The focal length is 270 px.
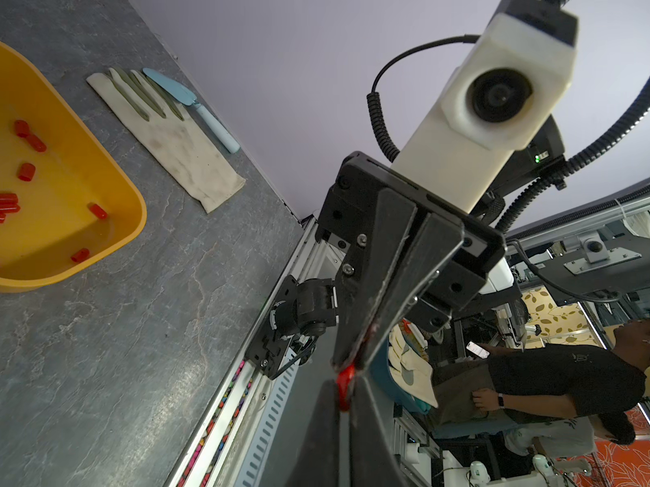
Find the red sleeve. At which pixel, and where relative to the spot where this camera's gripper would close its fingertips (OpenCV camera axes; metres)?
[343,382], offset (0.001, -0.008, -0.007)

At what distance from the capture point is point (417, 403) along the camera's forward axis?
2.503 ft

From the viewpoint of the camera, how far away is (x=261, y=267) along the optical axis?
571 mm

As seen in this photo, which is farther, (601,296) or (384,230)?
(601,296)

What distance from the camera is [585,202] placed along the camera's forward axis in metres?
0.57

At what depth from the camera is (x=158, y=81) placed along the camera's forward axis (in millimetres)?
506

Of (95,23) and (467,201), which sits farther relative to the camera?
(95,23)

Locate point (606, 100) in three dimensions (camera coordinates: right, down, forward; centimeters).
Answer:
(51.6, -24.5, 47.2)

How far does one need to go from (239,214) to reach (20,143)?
0.30m

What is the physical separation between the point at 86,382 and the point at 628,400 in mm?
1778

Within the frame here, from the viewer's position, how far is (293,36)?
0.55 metres

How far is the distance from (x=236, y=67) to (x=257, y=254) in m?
0.38

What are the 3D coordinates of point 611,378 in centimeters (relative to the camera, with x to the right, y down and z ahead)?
(123.2, 54.4, 112.0)

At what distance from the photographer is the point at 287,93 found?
60.1 cm

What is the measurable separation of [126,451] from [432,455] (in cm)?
87.4

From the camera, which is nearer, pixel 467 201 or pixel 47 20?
pixel 467 201

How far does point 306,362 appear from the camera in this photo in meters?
0.58

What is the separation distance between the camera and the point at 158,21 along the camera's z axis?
1.886 ft
